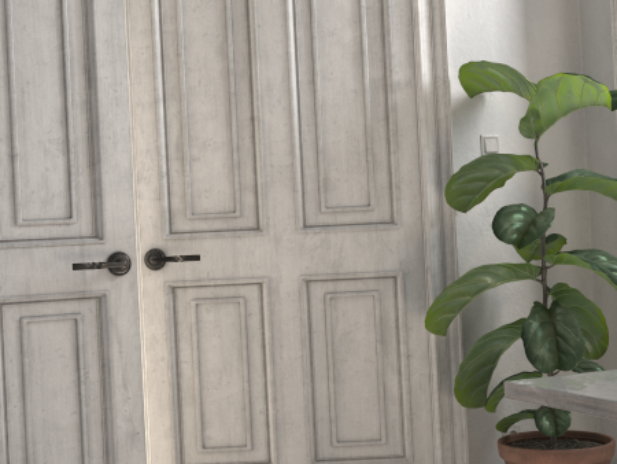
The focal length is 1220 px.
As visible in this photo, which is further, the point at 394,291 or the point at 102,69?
the point at 394,291

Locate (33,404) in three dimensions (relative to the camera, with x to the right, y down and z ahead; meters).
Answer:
(-0.88, 0.55, 3.89)

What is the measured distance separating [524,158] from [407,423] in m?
1.05

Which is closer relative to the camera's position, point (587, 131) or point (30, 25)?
point (30, 25)

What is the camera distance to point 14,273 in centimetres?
385

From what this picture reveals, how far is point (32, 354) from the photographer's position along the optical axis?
12.8 feet

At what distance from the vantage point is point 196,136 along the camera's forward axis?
4447 mm

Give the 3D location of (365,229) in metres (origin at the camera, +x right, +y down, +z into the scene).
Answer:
(0.21, -0.01, 4.43)

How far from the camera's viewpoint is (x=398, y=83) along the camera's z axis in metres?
4.43

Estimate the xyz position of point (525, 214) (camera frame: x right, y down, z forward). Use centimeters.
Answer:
(72, -6, 405)

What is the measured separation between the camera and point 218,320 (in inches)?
175

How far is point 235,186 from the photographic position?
175 inches

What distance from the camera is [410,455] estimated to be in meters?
4.43

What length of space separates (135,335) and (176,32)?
3.82 ft

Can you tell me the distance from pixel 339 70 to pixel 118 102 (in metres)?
0.88

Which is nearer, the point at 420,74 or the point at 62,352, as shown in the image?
the point at 62,352

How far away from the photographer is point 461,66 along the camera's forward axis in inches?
172

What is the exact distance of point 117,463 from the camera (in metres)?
3.97

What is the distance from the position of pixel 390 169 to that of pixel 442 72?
0.40 meters

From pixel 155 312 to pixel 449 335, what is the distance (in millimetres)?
1072

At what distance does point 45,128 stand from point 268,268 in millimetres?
987
